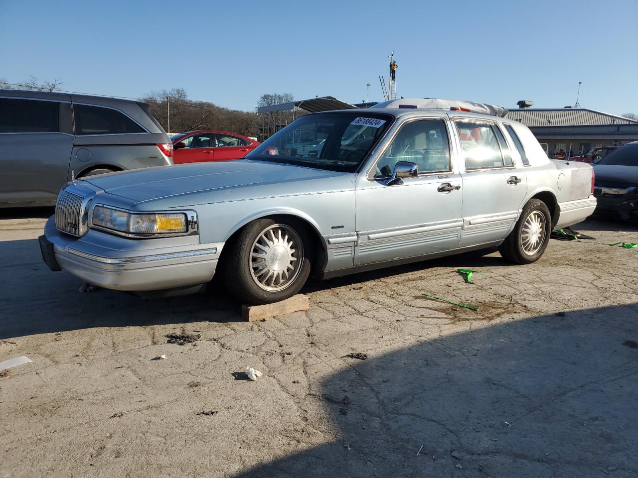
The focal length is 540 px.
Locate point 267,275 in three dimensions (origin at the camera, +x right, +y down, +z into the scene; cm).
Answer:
(-38, 27, 395)

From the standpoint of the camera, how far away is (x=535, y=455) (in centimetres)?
241

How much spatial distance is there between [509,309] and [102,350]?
3.08m

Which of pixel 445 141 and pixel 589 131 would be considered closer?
pixel 445 141

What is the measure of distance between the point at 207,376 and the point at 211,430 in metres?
0.57

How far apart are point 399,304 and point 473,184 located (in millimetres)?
1505

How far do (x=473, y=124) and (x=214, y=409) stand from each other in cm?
393

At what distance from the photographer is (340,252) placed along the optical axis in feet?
13.9

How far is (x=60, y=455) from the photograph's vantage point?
7.48ft

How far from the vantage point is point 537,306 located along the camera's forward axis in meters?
4.49

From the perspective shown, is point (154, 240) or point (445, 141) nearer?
point (154, 240)

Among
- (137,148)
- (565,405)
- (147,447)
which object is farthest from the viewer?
(137,148)

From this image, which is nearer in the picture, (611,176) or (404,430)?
(404,430)

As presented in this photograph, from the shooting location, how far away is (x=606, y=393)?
3.02 meters

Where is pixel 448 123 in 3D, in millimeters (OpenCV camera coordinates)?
(1231, -1098, 5125)

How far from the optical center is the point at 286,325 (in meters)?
3.87

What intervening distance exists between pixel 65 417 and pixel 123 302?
1.68 meters

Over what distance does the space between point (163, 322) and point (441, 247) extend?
8.47 ft

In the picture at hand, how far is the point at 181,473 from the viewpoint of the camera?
218 cm

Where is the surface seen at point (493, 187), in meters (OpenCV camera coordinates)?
(1.72, -0.50, 5.32)

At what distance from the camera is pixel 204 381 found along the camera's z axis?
2.99 m

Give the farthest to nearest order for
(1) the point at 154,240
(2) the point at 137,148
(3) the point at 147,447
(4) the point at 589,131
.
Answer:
(4) the point at 589,131 → (2) the point at 137,148 → (1) the point at 154,240 → (3) the point at 147,447

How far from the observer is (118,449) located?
2.33 m
